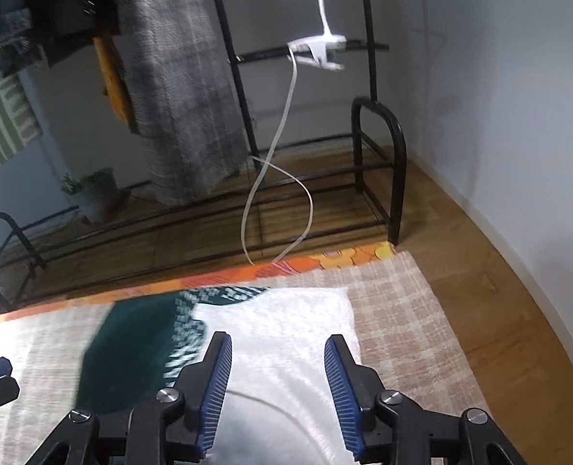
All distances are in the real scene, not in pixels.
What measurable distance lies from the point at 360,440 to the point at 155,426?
0.174ft

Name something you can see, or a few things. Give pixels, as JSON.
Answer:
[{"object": "white wall", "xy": [537, 120]}, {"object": "black metal rack", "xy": [378, 168]}]

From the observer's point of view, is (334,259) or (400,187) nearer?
(334,259)

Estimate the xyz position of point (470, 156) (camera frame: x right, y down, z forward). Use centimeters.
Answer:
(60.1, -26.3, 82.4)

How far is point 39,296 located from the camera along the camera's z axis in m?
0.847

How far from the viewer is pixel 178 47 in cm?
40.4

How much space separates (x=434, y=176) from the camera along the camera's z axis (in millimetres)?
1061

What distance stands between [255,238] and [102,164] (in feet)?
2.781

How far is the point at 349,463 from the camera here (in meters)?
0.152

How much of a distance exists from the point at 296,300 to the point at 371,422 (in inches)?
8.30

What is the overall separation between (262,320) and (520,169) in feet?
2.594

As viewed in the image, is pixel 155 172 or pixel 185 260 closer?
pixel 155 172

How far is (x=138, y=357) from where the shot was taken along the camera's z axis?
0.222 m

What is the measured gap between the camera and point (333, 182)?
1097 mm

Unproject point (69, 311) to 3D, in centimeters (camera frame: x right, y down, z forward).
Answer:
(-33.4, 11.5, 36.0)

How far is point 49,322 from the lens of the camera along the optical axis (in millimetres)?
345

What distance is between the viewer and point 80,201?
2.285 ft

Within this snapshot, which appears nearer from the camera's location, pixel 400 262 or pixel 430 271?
pixel 400 262
